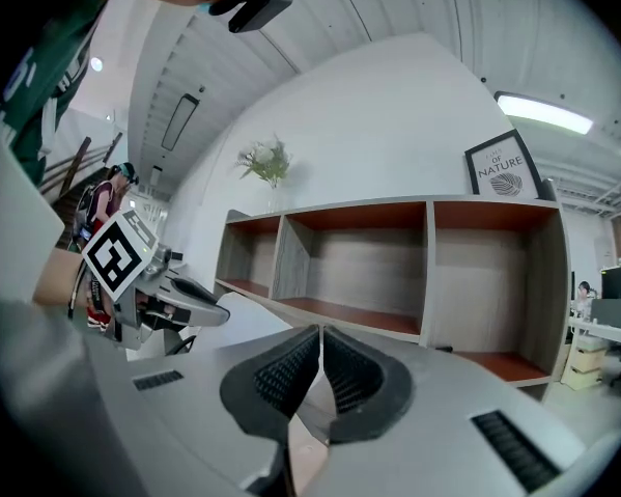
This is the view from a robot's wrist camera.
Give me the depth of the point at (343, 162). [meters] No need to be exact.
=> About 0.49 meters.
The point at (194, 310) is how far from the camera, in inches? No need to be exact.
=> About 7 inches.
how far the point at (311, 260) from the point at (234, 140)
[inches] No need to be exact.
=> About 58 inches.
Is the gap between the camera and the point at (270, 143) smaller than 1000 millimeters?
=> Yep.
